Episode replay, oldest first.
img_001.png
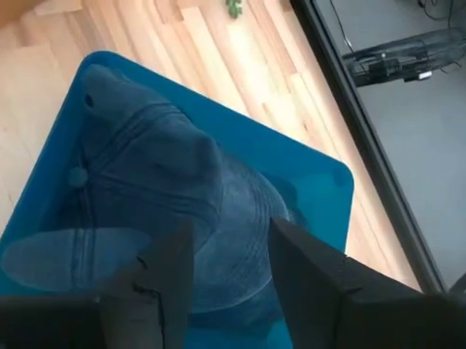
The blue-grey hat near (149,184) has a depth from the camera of 230 mm.
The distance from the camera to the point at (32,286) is 173 mm.
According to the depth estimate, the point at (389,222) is 437 mm from the camera.
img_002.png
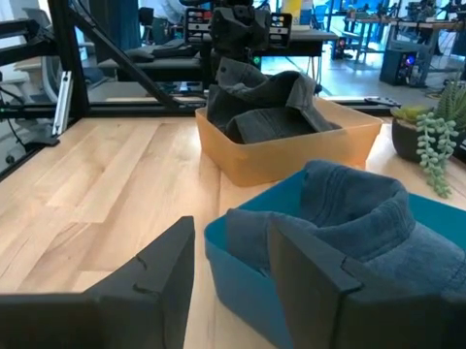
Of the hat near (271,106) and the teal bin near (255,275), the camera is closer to the teal bin.
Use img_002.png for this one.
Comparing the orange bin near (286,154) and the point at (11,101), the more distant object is the point at (11,101).
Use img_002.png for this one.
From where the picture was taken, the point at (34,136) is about 596 mm away.
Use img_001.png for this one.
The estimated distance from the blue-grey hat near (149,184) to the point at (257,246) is 93 mm.
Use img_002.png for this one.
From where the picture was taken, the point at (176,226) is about 93 mm away.
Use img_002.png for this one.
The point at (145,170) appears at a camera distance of 491 mm.
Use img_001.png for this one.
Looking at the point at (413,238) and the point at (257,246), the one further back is the point at (413,238).
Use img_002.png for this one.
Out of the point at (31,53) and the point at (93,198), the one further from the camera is the point at (31,53).
